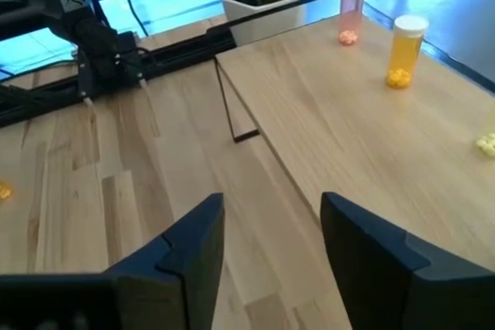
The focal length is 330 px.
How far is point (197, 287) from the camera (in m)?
0.069
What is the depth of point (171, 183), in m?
0.457
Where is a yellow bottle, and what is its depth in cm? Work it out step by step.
Pixel: (411, 24)
Edges: (391, 87), (413, 15)
Size in the image = sqrt((413 - 391)^2 + (87 - 15)^2) = 75 px
Real size ≈ 6.4 cm
Depth = focal length * real size / size in the image = 330 * 6.4 / 75 = 28.2 cm
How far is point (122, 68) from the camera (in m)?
0.616
